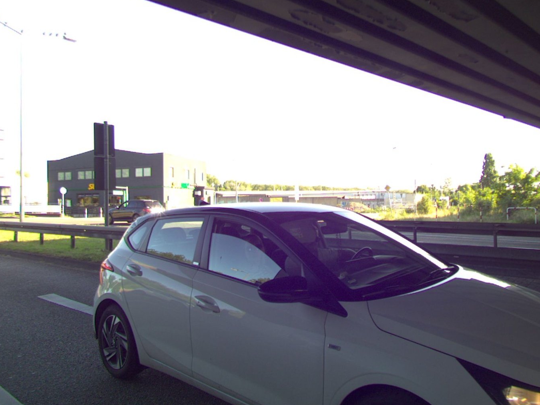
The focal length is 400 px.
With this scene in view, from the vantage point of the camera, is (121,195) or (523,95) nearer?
(523,95)

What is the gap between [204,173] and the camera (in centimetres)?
5789

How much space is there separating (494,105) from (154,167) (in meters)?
40.6

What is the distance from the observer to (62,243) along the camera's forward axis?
45.5 ft

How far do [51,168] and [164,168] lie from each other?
17.1 meters

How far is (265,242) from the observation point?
4.22 m

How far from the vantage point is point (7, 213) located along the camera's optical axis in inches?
1784

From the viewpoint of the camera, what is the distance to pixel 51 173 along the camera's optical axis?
54333 mm

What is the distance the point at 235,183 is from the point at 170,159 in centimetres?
2958

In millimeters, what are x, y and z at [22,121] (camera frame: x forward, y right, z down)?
(19866, -11912, -3821)

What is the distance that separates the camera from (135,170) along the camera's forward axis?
49.8m

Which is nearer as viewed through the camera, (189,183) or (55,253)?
(55,253)

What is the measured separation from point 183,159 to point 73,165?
14216mm

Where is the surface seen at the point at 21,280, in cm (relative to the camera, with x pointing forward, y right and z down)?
(811, -484, 149)

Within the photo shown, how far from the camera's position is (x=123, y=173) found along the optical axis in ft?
166

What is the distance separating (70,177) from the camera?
175 feet

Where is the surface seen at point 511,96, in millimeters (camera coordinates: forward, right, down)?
(13482, 8440, -3617)

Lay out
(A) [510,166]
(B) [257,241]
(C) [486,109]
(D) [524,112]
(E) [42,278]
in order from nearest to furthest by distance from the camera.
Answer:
(B) [257,241] → (E) [42,278] → (C) [486,109] → (D) [524,112] → (A) [510,166]

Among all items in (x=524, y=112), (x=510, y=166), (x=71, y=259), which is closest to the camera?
(x=71, y=259)

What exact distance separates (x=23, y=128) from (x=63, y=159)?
3696cm

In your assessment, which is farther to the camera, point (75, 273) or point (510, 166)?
point (510, 166)

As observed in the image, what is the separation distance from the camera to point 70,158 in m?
53.1

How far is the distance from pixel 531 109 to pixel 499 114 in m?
1.14
